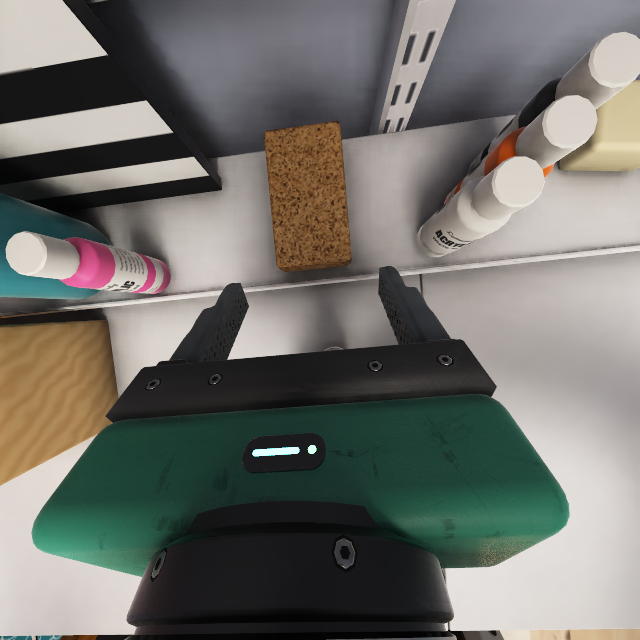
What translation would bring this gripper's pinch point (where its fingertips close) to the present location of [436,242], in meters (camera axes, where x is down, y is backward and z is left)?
(-0.037, -0.018, -0.095)

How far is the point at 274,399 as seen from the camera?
0.067 metres

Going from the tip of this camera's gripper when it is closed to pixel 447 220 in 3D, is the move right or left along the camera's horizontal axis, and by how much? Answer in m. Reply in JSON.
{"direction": "right", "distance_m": 0.090}

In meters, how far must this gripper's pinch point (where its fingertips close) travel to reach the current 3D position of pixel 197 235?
0.140

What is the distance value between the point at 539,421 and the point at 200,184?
0.407 meters

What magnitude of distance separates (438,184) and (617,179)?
0.148 metres

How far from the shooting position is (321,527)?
3.9 cm

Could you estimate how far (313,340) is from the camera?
260 mm

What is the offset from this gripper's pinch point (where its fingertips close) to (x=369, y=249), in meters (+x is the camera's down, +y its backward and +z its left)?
(-0.042, -0.054, -0.052)

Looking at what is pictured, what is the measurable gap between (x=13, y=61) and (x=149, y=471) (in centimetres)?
19.4

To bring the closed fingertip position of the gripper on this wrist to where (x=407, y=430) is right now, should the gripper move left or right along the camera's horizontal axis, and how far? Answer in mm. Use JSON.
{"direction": "right", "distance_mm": 27}

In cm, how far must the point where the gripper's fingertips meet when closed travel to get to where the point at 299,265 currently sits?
4.0

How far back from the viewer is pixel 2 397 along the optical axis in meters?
0.181

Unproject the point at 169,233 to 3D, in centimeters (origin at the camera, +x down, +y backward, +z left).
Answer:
(-8.3, -22.8, 14.4)

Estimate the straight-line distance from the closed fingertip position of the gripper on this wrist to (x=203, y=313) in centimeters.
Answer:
6.9

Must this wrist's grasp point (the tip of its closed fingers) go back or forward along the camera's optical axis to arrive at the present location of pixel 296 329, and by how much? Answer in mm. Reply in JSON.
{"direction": "forward", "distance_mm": 97}

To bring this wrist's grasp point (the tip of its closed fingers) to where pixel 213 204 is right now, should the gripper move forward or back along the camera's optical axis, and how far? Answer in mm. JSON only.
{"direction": "forward", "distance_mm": 61}

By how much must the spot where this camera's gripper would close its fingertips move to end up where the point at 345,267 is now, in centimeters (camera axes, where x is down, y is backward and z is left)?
(-2.6, -5.6, -3.0)

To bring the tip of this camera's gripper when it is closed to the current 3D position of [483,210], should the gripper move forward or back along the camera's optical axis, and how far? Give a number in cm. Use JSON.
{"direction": "back", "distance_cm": 3.4}

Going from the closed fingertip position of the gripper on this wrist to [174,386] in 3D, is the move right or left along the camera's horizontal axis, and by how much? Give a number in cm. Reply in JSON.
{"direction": "left", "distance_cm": 4.0}
